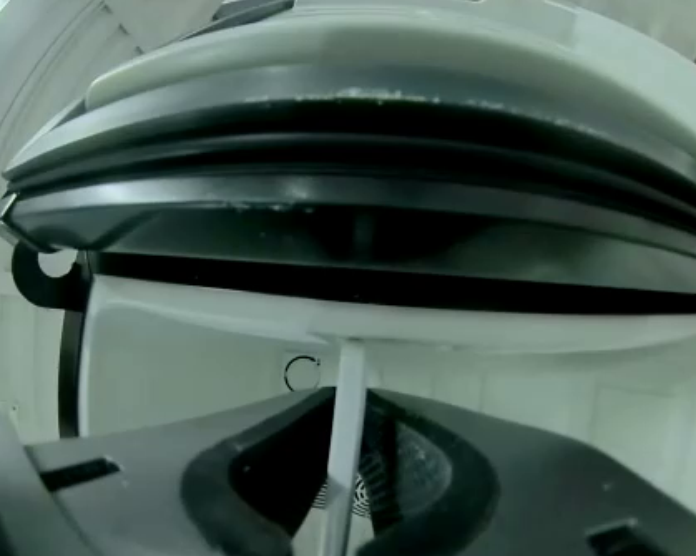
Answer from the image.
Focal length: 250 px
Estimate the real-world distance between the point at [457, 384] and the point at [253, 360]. 25.0 centimeters
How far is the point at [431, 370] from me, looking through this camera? 28.3 centimeters
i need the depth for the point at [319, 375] 28.8 centimeters
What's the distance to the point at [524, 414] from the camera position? 26.6 centimeters
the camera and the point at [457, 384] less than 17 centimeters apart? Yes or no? no
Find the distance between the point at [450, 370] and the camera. 28.2 centimeters
